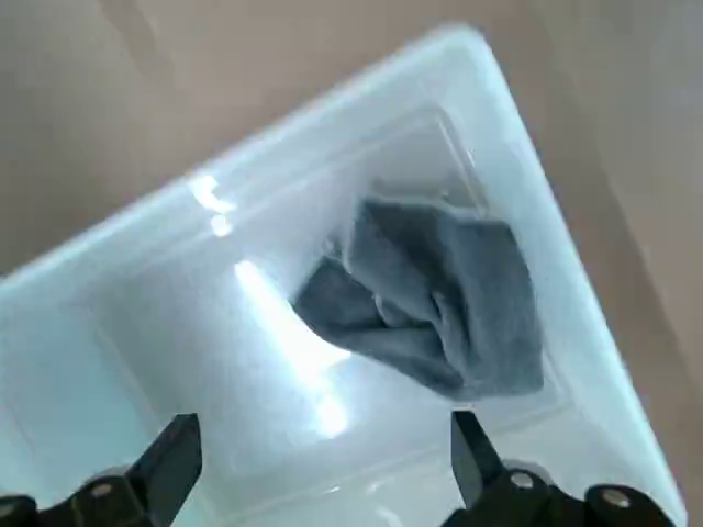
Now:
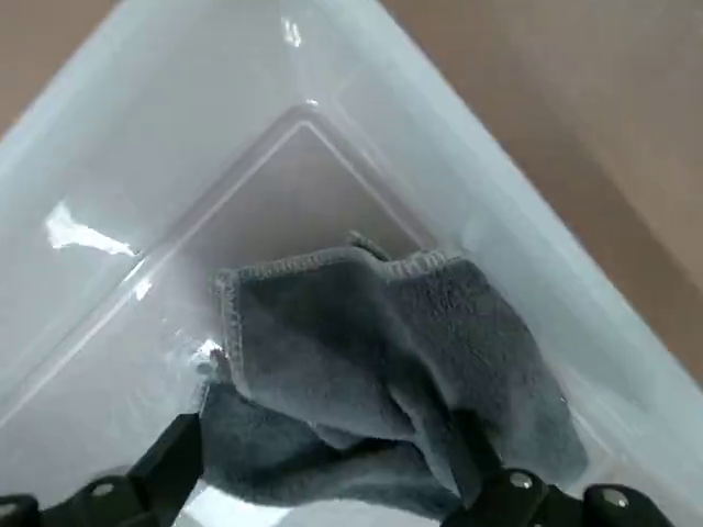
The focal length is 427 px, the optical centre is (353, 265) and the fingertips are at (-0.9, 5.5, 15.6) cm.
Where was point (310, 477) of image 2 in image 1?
[364, 334]
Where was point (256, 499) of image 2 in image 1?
[327, 338]
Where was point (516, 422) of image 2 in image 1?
[504, 327]
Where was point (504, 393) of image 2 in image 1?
[502, 308]
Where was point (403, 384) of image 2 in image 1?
[443, 290]
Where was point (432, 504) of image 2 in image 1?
[432, 379]
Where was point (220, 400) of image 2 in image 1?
[326, 272]
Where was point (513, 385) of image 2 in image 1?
[507, 309]
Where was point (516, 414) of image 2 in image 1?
[505, 322]
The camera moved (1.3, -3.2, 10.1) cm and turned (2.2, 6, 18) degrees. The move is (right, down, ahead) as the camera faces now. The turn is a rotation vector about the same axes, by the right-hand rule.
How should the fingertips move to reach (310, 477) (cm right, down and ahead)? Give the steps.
In image 1: (364, 334)
Lens distortion: small
Without the rotation = (364, 334) rotated by (-2.2, -6, -18) degrees = (343, 351)
Shift in y = 351 − 477 = -126 px
Pixels from centre = 351 − 265 = 86 px
Depth = (focal length × move down − pixels from centre × move ahead) ÷ shift = (427 × (-3.2) − 86 × 10.1) ÷ (-126) = (-1366.4 − 868.6) ÷ (-126) = -2235 ÷ (-126) = 17.7 cm
Right of the camera = (x − centre x) × depth ÷ focal length = (310 − 353) × 17.7 ÷ 427 = -1.8 cm
Down from the camera = (y − centre y) × depth ÷ focal length = (477 − 265) × 17.7 ÷ 427 = 8.8 cm
From the fingertips = (right, down, depth) − fingertips = (-1.8, 8.8, 17.7) − (-0.9, 5.5, 15.6) = (-0.9, 3.3, 2.1) cm
Is that point where the fingertips would close? no
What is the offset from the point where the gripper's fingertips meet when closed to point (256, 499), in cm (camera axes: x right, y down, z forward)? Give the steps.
In image 1: (327, 338)
Lens distortion: small
Without the rotation = (327, 338) rotated by (-2.2, -6, -18) degrees = (309, 367)
Shift in y = 367 − 499 = -132 px
Pixels from centre = 367 − 265 = 102 px
Depth = (focal length × move down − pixels from centre × move ahead) ÷ shift = (427 × (-3.2) − 102 × 10.1) ÷ (-132) = (-1366.4 − 1030.2) ÷ (-132) = -2396.6 ÷ (-132) = 18.2 cm
Right of the camera = (x − centre x) × depth ÷ focal length = (256 − 353) × 18.2 ÷ 427 = -4.1 cm
Down from the camera = (y − centre y) × depth ÷ focal length = (499 − 265) × 18.2 ÷ 427 = 10.0 cm
From the fingertips = (right, down, depth) − fingertips = (-4.1, 10.0, 18.2) − (-0.9, 5.5, 15.6) = (-3.2, 4.5, 2.6) cm
Is that point where the fingertips would close? no
